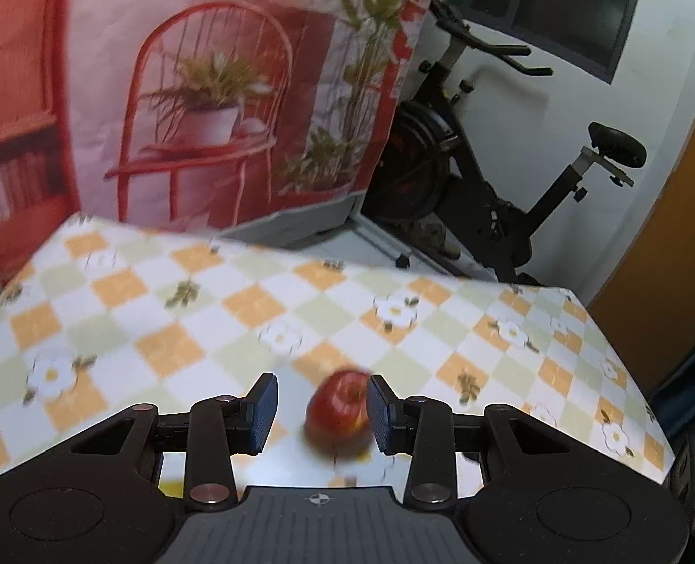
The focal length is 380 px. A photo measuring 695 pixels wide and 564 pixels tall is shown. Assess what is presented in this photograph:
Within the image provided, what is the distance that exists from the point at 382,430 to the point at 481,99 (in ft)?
5.14

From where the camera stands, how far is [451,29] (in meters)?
0.90

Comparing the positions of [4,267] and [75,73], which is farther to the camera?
[4,267]

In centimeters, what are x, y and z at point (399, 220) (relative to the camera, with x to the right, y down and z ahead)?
(20.7, -24.6, 148.1)

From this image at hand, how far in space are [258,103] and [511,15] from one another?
4.032 feet

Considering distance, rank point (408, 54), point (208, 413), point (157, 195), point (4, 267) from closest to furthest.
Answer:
point (208, 413), point (4, 267), point (157, 195), point (408, 54)

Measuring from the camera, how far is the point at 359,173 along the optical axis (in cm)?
129.0

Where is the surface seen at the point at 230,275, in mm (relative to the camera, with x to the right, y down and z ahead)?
(-138, -8, 433)

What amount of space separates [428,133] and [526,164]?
427 mm

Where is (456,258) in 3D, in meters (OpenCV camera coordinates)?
(0.451, -0.097, 1.510)

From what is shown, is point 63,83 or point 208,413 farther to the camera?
point 63,83

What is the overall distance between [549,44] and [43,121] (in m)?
1.66

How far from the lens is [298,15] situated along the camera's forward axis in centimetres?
70.7

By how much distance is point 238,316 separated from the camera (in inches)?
15.20

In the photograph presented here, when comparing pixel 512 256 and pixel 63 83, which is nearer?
pixel 63 83

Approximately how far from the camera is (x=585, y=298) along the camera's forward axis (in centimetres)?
130.0

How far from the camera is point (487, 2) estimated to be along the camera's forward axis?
1.23m

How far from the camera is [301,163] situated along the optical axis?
105.0cm

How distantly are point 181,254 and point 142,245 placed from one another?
58 mm

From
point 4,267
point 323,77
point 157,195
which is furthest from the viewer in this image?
point 323,77

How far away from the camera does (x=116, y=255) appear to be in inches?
15.84

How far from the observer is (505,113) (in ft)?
4.26

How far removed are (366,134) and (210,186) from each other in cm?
57.9
